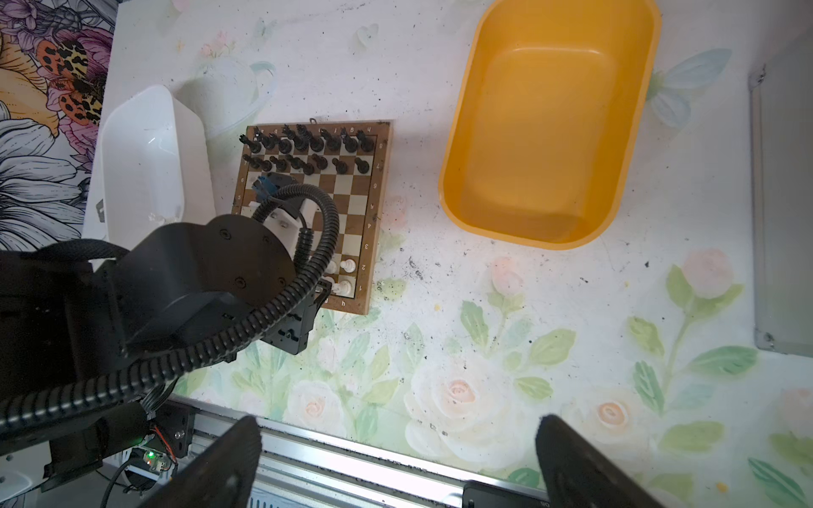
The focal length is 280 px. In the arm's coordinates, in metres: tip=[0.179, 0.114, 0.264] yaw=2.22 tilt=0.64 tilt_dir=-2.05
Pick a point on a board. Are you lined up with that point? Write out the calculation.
Board: pixel (354, 189)
Going straight down, the gripper lands at: (460, 335)
Error right in the image ≈ -0.135 m
Error up in the image ≈ 0.178 m
Image right, in the arm's axes = (cos(yaw), sin(yaw)) = (cos(2.22), sin(2.22)) = (-0.605, 0.797)
Image up, in the arm's axes = (-sin(yaw), cos(yaw)) = (-0.797, -0.605)
Move = error right * image right + error up * image up = -0.135 * (-0.605, 0.797) + 0.178 * (-0.797, -0.605) = (-0.060, -0.215) m
Target = tip + move = (0.179, 0.114) + (-0.060, -0.215) = (0.119, -0.101) m
Length of the move = sqrt((-0.060)^2 + (-0.215)^2) = 0.223 m
Lined up (within 0.02 m)? 0.223 >= 0.02, so no
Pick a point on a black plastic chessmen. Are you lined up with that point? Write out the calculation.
Black plastic chessmen: pixel (334, 142)
Going straight down, the gripper lands at: (460, 335)
Error right in the image ≈ -0.165 m
Error up in the image ≈ 0.243 m
Image right, in the arm's axes = (cos(yaw), sin(yaw)) = (cos(2.22), sin(2.22)) = (-0.605, 0.797)
Image up, in the arm's axes = (-sin(yaw), cos(yaw)) = (-0.797, -0.605)
Move = error right * image right + error up * image up = -0.165 * (-0.605, 0.797) + 0.243 * (-0.797, -0.605) = (-0.094, -0.279) m
Target = tip + move = (0.179, 0.114) + (-0.094, -0.279) = (0.085, -0.165) m
Length of the move = sqrt((-0.094)^2 + (-0.279)^2) = 0.294 m
Lined up (within 0.02 m)? 0.294 >= 0.02, so no
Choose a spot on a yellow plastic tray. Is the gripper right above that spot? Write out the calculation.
Yellow plastic tray: pixel (540, 147)
Going straight down, the gripper lands at: (460, 335)
Error right in the image ≈ 0.095 m
Error up in the image ≈ 0.205 m
Image right, in the arm's axes = (cos(yaw), sin(yaw)) = (cos(2.22), sin(2.22)) = (-0.605, 0.797)
Image up, in the arm's axes = (-sin(yaw), cos(yaw)) = (-0.797, -0.605)
Move = error right * image right + error up * image up = 0.095 * (-0.605, 0.797) + 0.205 * (-0.797, -0.605) = (-0.221, -0.048) m
Target = tip + move = (0.179, 0.114) + (-0.221, -0.048) = (-0.042, 0.066) m
Length of the move = sqrt((-0.221)^2 + (-0.048)^2) = 0.226 m
Lined up (within 0.02 m)? 0.226 >= 0.02, so no
